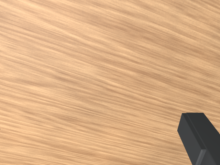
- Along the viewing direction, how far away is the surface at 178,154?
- 159mm
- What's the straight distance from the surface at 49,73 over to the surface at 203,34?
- 96mm
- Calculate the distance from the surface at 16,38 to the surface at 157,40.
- 81mm
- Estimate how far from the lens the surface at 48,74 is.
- 115mm
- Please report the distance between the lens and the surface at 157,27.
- 101mm
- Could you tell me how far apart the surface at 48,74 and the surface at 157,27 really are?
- 72mm
